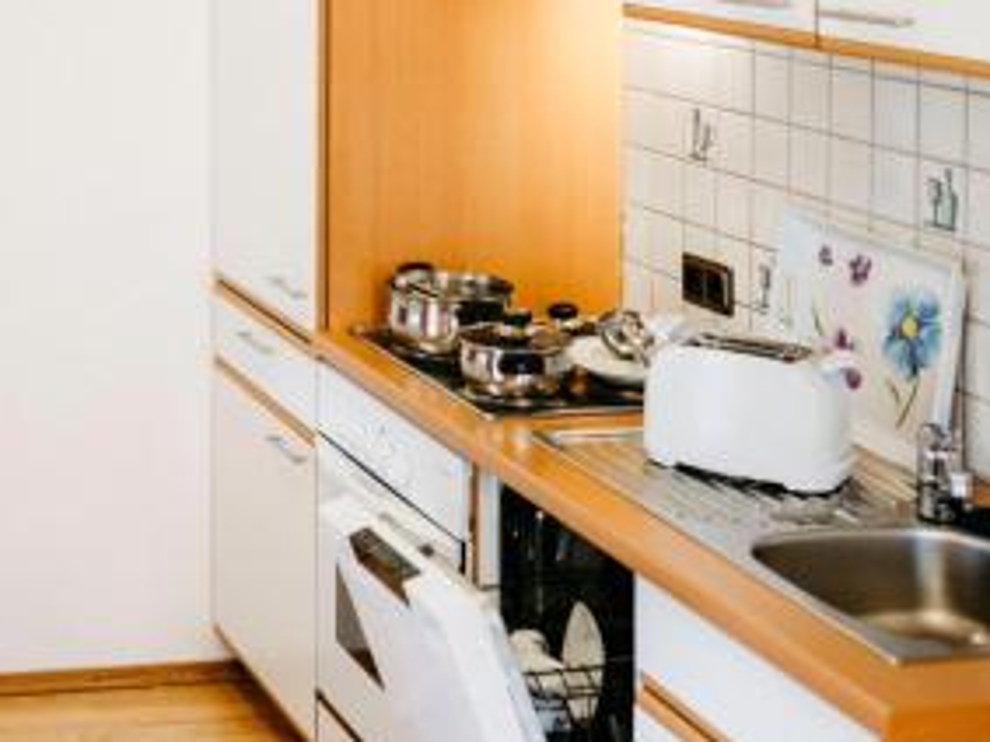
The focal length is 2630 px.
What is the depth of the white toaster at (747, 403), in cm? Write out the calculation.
Edge pixels: (642, 412), (852, 412)
True size ≈ 27.1 cm
Apparent size = 852 − 642 = 210 px
Distance from the camera = focal length × true size ÷ apparent size = 2630 × 27.1 ÷ 210 = 339.4 cm
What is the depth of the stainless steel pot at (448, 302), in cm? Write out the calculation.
Edge pixels: (386, 301), (512, 301)
True size ≈ 21.4 cm
Apparent size = 512 − 386 = 126 px
Distance from the camera = focal length × true size ÷ apparent size = 2630 × 21.4 ÷ 126 = 446.7 cm
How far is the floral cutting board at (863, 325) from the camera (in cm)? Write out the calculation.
Edge pixels: (787, 215), (909, 467)
True size ≈ 38.9 cm
Apparent size = √((909 − 787)² + (467 − 215)²) = 280 px
Distance from the camera = focal length × true size ÷ apparent size = 2630 × 38.9 ÷ 280 = 365.4 cm
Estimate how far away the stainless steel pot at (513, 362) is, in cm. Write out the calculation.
Edge pixels: (457, 360), (569, 360)
True size ≈ 17.2 cm
Apparent size = 569 − 457 = 112 px
Distance from the camera = focal length × true size ÷ apparent size = 2630 × 17.2 ÷ 112 = 403.9 cm
